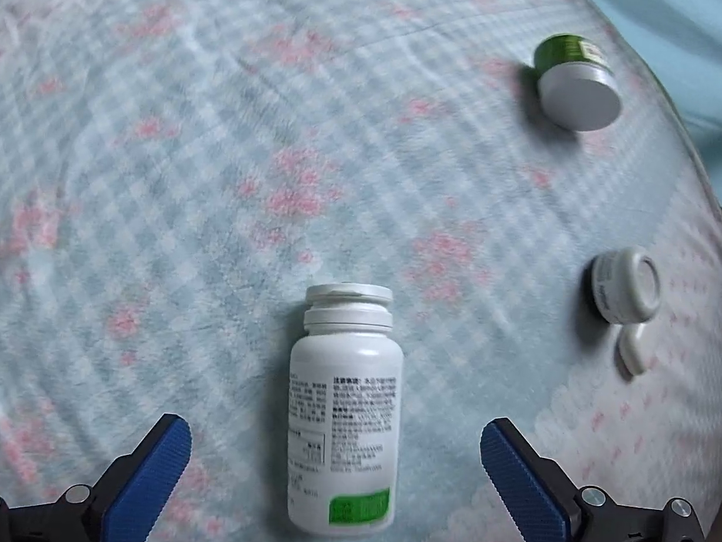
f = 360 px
I'd like to know the width of the white pill bottle at (345, 412). 4.6 centimetres
Depth-wise, the round jar at (625, 285) or the case at (632, 350): which comes first? The round jar
